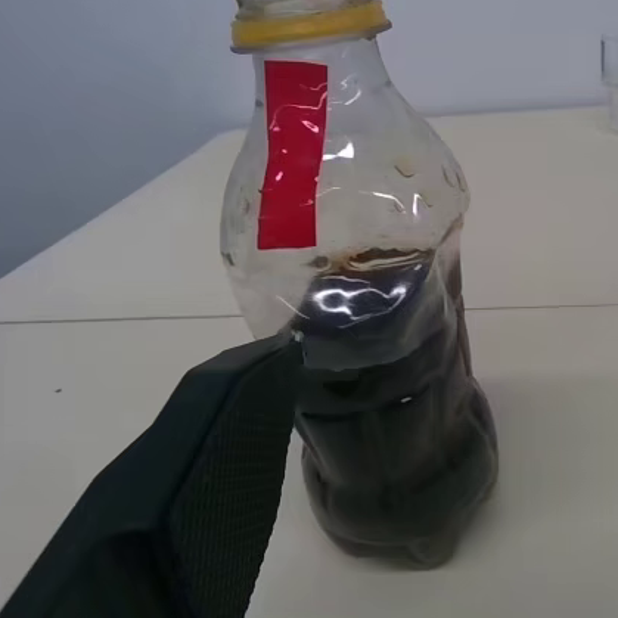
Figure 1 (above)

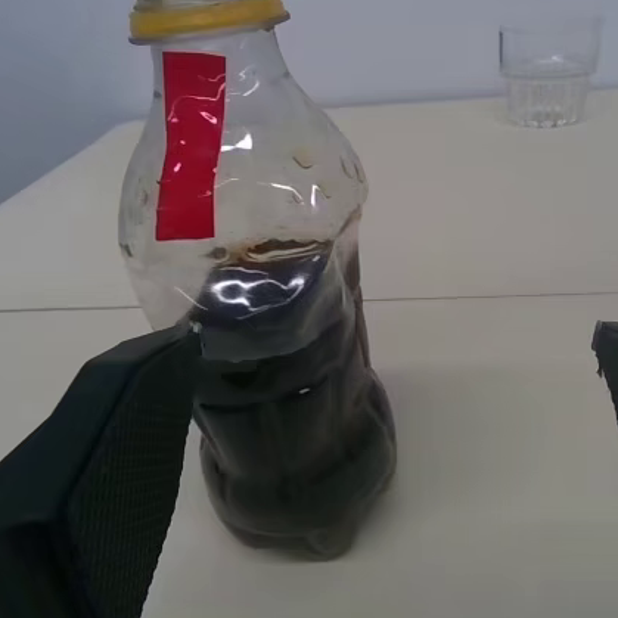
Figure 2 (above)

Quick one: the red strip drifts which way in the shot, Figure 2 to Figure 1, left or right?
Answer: right
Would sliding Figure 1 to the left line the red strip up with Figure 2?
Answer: yes
